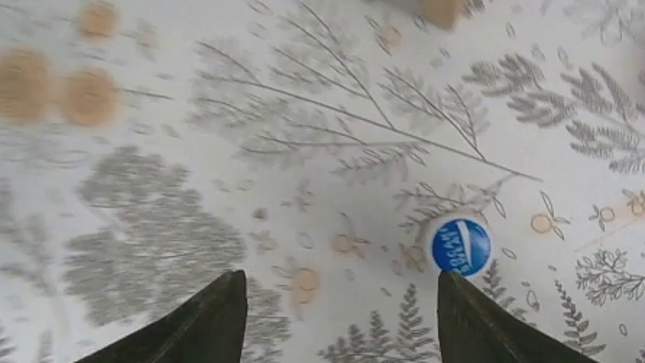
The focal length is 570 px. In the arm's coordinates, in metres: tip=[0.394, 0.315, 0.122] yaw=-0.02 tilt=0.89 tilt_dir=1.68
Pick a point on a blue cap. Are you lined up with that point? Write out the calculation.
Blue cap: at (459, 242)
Going straight down, the gripper lands at: (382, 256)
Offset right in the image ~ 0.034 m
Offset up in the image ~ 0.008 m
Image right, in the arm's axes = (cos(yaw), sin(yaw)) = (cos(-0.02), sin(-0.02)) = (1.000, -0.020)
Image up, in the arm's axes = (-sin(yaw), cos(yaw)) = (0.020, 1.000)
Move = offset right * image right + offset up * image up = 0.034 * (1.000, -0.020) + 0.008 * (0.020, 1.000) = (0.034, 0.007) m
Goal = tip + move = (0.394, 0.315) + (0.034, 0.007) = (0.428, 0.322) m
Length of the move = sqrt(0.034**2 + 0.007**2) = 0.035 m
Lined up (within 0.02 m)? 0.035 >= 0.02, so no
